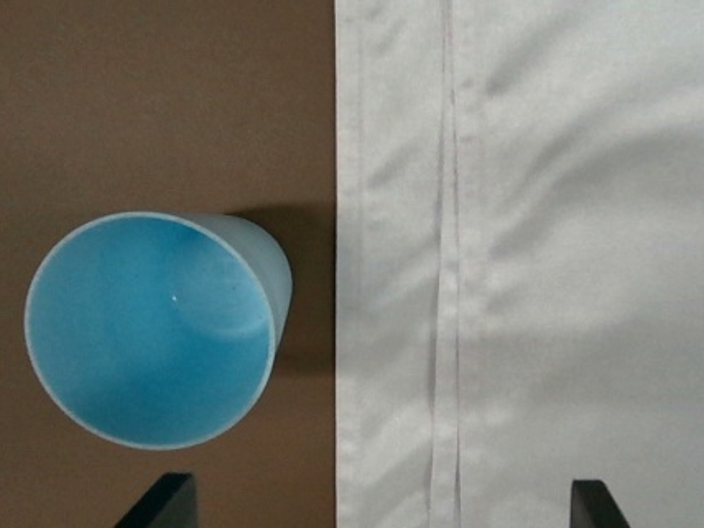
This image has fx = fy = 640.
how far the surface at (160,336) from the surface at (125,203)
Approx. 5.9 centimetres

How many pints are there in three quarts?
There are six pints in three quarts.

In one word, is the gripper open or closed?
Open

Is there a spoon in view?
No, there's no spoon.

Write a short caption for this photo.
Blue cup beside white fabric

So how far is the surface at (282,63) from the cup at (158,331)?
Approx. 12.1 centimetres

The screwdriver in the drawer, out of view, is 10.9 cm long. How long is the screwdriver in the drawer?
The screwdriver is 10.9 cm long.

